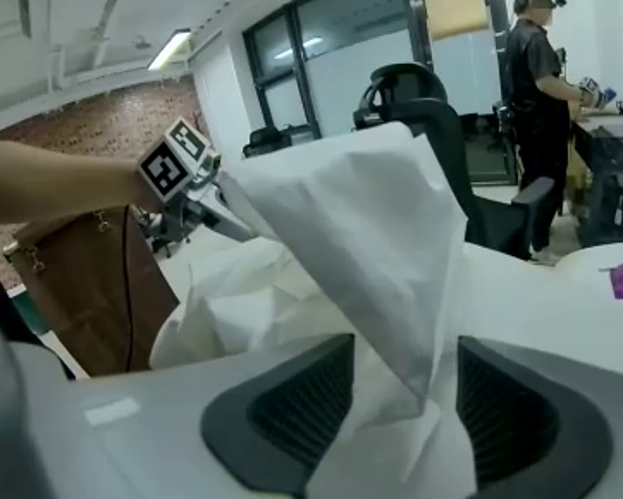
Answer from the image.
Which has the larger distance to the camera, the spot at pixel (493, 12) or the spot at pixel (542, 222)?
spot at pixel (493, 12)
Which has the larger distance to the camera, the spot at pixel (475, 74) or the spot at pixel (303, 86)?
spot at pixel (303, 86)
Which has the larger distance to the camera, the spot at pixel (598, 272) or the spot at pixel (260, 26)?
spot at pixel (260, 26)
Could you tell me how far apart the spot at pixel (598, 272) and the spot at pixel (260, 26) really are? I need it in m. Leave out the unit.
4.54
